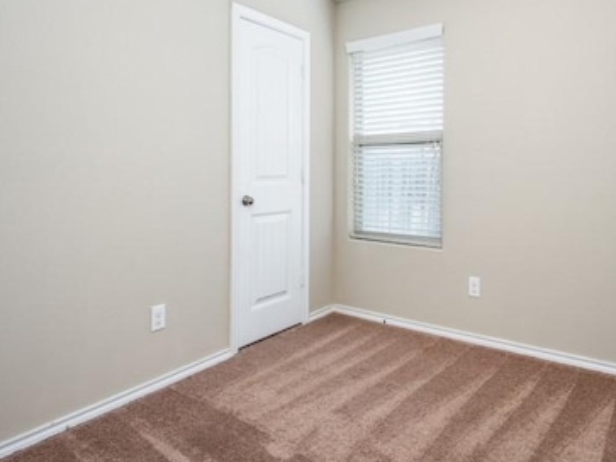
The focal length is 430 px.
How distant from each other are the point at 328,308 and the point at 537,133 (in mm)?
2052

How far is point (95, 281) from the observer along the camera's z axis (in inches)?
88.5

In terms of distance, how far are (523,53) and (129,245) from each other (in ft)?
7.96

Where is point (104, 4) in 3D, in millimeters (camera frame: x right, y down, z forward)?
(-925, -1076, 2117)

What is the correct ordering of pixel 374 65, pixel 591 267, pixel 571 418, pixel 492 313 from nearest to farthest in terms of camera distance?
1. pixel 571 418
2. pixel 591 267
3. pixel 492 313
4. pixel 374 65

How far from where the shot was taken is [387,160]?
3.12 meters

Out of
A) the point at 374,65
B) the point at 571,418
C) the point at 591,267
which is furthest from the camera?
the point at 374,65

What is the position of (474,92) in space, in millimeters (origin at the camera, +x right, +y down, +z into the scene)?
(1088, -900, 2548)

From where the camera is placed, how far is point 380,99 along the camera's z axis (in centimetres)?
310

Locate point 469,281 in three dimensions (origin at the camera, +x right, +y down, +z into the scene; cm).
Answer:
(108, 32, 272)

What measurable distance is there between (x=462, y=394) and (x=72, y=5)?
257cm

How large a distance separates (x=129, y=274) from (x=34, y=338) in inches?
17.0

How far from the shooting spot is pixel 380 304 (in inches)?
127

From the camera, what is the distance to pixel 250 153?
2.80 meters

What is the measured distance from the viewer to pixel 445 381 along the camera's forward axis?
7.54ft

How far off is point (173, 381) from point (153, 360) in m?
0.17

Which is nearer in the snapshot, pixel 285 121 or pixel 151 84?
pixel 151 84

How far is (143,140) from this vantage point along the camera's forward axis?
232 cm

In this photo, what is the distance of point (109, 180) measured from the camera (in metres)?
2.23

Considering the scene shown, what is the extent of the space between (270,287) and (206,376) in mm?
669

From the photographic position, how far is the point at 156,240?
2.44m

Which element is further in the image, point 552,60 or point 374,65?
point 374,65
